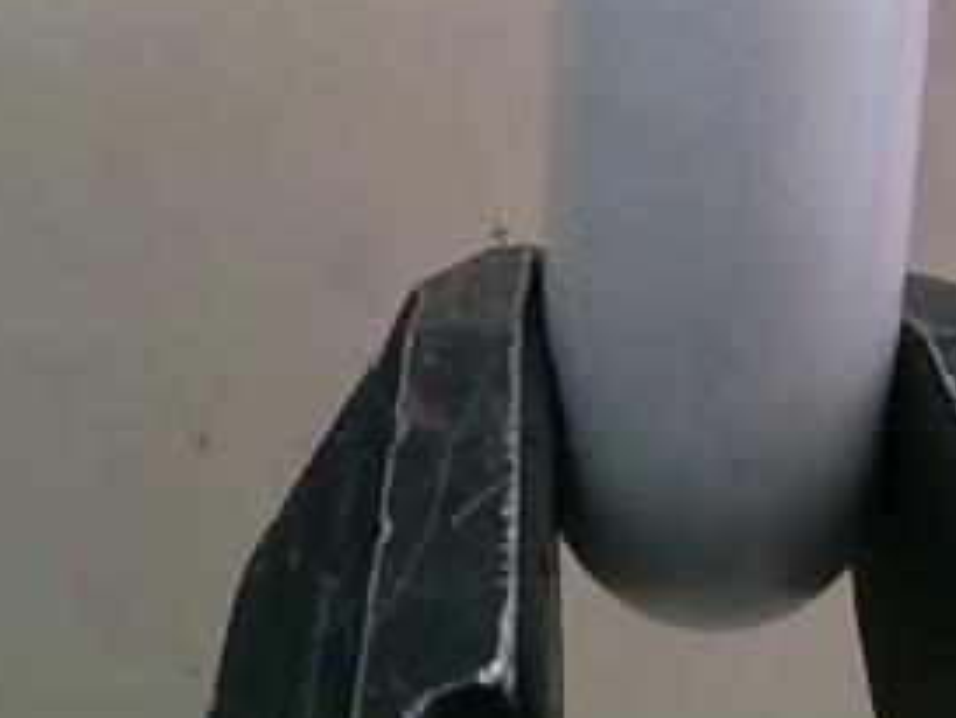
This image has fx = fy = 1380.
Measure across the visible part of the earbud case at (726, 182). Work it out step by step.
Actual span ≈ 2.1 cm
Opposite edges: (552, 174), (912, 192)
Apparent span = √((912 − 552)² + (192 − 174)²) = 360 px
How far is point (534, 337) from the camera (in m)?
0.08
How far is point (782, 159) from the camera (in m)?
0.07
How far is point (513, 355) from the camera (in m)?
0.08
